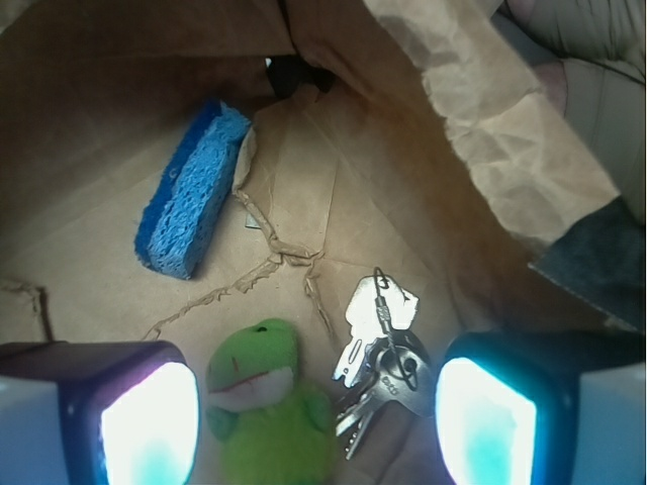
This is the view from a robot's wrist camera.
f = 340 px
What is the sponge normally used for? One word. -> Cleaning
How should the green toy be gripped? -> Gently around its soft body
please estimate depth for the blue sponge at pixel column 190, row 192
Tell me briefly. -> Somewhere near 127 mm.
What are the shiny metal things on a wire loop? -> A bunch of keys
